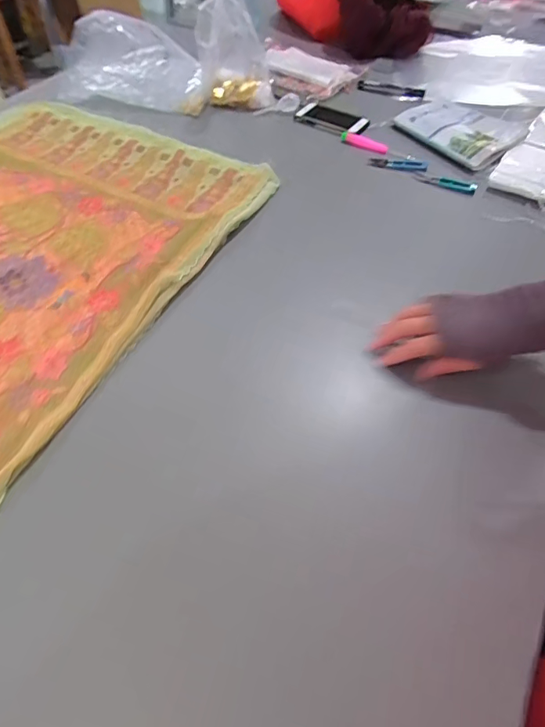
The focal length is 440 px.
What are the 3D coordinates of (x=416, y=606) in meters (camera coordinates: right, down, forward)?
(0.164, 0.275, 0.500)

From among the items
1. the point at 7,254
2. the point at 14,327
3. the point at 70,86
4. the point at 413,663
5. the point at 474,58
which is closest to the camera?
the point at 413,663

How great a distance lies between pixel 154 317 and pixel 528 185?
24.57 inches

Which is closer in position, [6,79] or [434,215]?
[434,215]

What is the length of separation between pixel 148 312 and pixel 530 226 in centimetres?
58.5

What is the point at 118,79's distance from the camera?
867 mm

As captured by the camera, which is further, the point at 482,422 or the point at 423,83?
the point at 423,83

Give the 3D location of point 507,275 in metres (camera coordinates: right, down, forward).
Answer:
(0.396, -0.148, 0.742)

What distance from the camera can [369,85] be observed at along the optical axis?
95.0cm

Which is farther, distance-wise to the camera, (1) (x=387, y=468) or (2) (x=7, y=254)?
(2) (x=7, y=254)

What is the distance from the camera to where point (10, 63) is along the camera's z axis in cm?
208.1

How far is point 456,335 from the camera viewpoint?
0.484 meters

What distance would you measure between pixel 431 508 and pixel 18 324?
1.823 feet

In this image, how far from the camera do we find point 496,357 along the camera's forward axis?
0.483 metres

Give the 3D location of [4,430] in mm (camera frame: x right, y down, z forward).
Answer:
(-287, 72, 472)

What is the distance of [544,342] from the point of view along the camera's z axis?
0.462 meters

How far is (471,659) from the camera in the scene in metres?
0.468

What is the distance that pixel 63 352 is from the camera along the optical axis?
0.531 m

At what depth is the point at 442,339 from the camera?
0.490 meters

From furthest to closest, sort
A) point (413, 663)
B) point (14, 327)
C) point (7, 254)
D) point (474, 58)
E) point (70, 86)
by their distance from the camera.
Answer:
point (474, 58) > point (70, 86) > point (7, 254) > point (14, 327) > point (413, 663)

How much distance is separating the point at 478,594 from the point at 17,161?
0.939 m

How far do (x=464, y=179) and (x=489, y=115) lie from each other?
217 millimetres

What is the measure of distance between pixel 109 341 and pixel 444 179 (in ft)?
1.980
